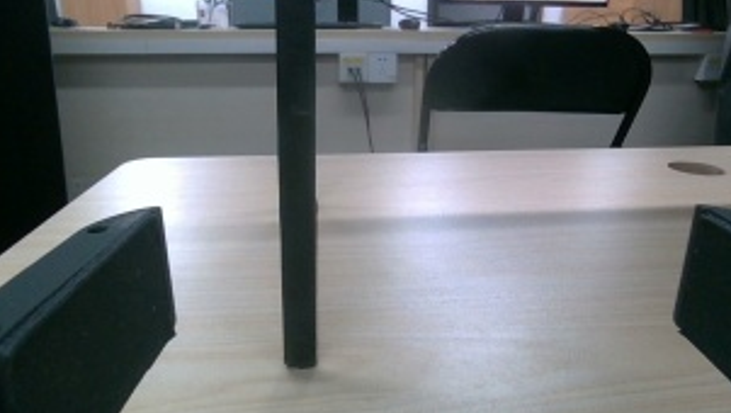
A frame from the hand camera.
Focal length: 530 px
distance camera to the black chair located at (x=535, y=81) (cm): 98.4
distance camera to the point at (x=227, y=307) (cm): 27.6
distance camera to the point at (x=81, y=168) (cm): 152.3
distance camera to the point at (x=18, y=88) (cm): 117.4
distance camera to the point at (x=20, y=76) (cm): 116.8
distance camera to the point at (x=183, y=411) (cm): 20.2
